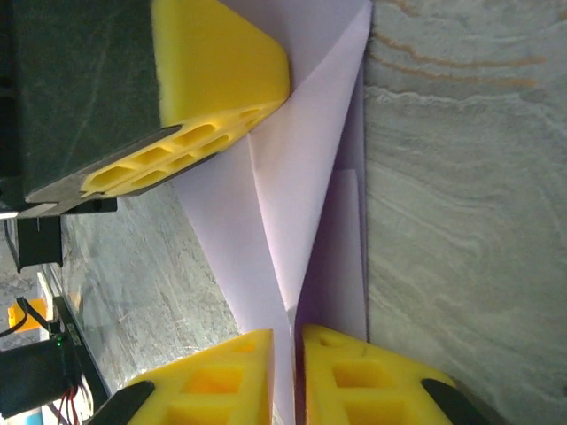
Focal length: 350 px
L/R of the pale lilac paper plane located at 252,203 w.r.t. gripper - Left.
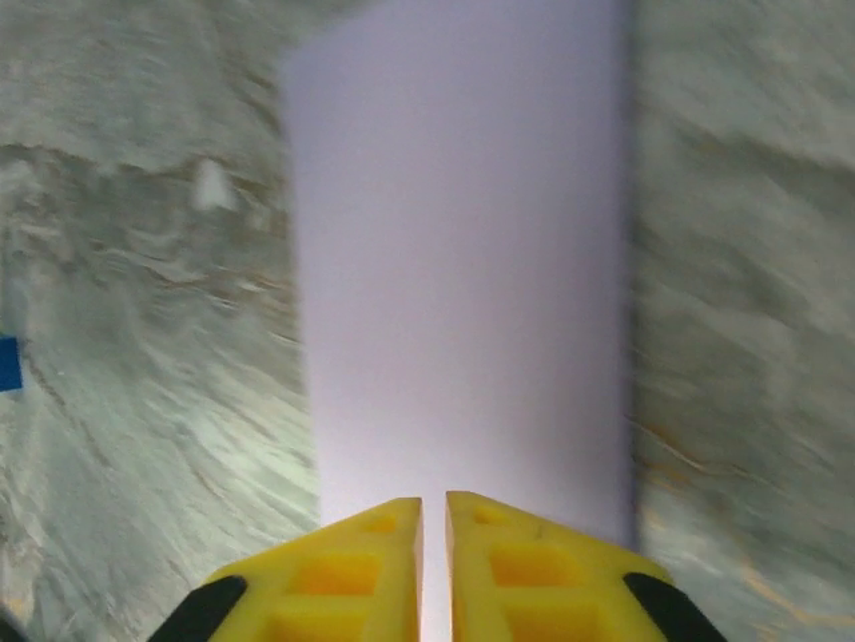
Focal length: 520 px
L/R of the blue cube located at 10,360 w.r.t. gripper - Left.
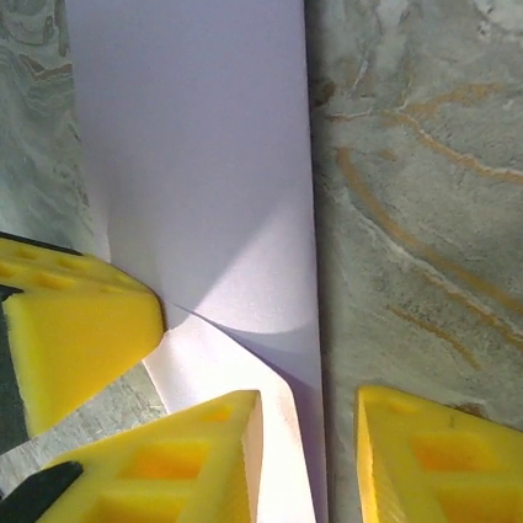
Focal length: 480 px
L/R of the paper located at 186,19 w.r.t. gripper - Left.
